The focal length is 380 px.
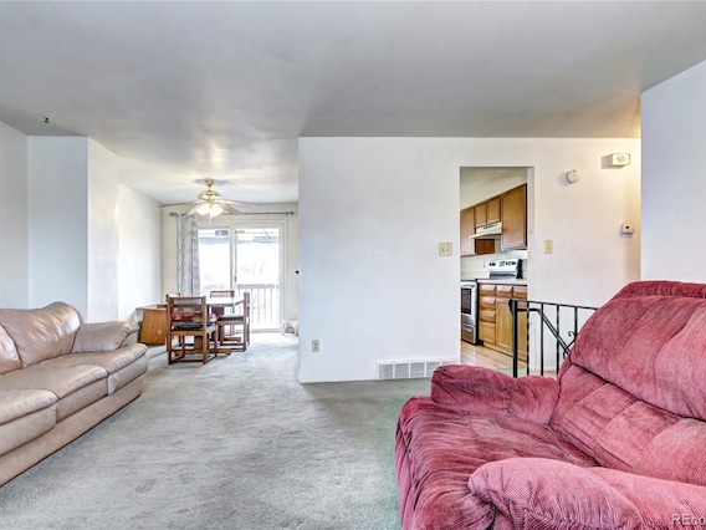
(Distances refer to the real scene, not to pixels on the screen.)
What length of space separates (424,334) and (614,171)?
2.43m

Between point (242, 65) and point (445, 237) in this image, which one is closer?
point (242, 65)

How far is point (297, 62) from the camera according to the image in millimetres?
2230

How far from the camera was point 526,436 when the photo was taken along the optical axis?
1.41m

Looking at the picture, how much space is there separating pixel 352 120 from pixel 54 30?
1.94 m

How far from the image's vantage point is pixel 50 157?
3.46 m

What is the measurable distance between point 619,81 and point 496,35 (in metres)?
1.15

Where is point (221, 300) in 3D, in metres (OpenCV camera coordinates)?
(-1.79, 0.48, 5.17)

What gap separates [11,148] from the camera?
3.24 meters

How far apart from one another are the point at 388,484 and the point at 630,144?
152 inches

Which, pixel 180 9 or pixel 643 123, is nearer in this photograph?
pixel 180 9

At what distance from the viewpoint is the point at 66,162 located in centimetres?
346

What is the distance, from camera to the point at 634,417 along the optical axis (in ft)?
4.13

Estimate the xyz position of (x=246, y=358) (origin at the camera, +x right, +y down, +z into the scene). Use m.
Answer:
(-1.29, 1.14, 4.61)

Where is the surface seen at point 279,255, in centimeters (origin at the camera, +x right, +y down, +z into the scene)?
(-134, -17, 688)

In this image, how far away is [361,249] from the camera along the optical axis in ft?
11.8

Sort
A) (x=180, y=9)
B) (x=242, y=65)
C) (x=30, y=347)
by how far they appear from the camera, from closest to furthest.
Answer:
(x=180, y=9) < (x=242, y=65) < (x=30, y=347)

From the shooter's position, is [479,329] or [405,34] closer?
[405,34]

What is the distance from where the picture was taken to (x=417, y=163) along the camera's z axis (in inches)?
143

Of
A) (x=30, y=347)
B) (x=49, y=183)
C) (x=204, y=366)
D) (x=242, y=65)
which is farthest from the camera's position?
(x=204, y=366)

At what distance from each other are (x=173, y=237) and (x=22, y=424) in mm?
5236

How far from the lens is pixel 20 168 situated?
11.0 feet

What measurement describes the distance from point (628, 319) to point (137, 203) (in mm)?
6177
